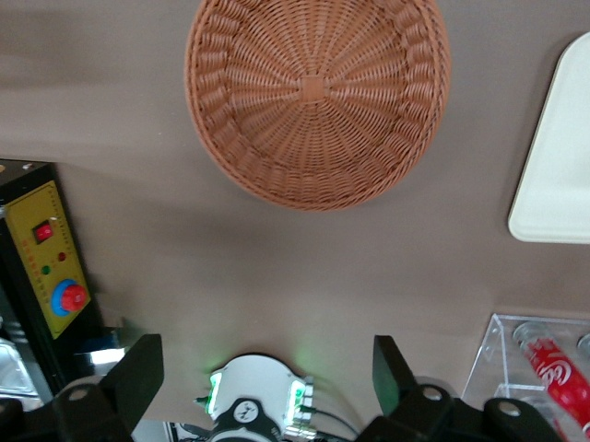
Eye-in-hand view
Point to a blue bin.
can't see any blue bin
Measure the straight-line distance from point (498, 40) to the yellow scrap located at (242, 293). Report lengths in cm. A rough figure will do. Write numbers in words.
not in the image
Point to the yellow control box.
(52, 261)
